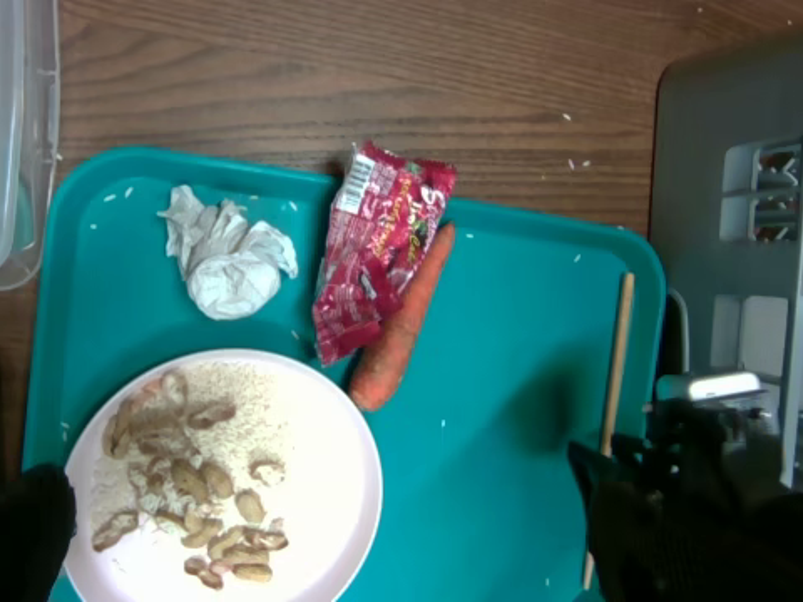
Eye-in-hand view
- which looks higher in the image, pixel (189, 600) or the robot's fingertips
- the robot's fingertips
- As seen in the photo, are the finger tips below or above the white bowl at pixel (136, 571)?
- above
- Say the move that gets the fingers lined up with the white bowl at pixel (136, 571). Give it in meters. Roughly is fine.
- 0.11 metres left / 0.21 metres down
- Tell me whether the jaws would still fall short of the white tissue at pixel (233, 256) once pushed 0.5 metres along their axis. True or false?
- false
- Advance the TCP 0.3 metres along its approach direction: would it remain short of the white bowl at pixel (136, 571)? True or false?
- false
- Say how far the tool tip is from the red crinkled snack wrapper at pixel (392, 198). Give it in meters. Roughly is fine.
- 0.24 metres
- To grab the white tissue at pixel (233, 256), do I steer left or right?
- left
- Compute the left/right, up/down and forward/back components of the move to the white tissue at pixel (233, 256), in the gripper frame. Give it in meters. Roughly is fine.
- 0.05 metres left / 0.04 metres down / 0.21 metres forward
